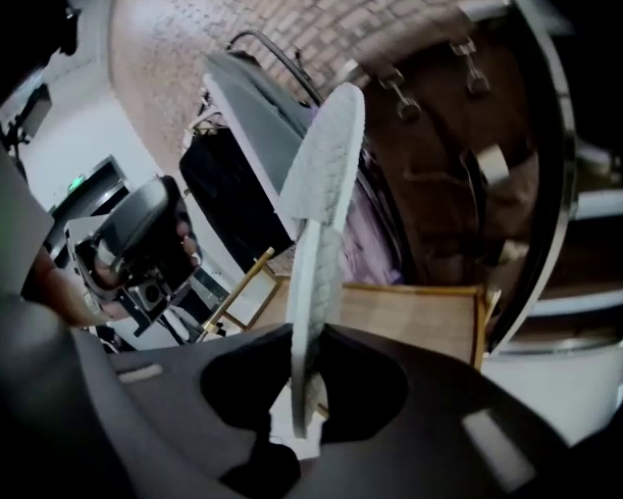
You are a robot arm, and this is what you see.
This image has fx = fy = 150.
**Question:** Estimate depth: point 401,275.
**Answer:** About 415 mm

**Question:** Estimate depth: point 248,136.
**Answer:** About 264 mm

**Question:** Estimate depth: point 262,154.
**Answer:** About 281 mm

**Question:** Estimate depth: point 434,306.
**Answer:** About 246 mm

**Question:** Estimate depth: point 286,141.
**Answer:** About 251 mm

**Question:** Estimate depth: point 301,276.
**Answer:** About 85 mm

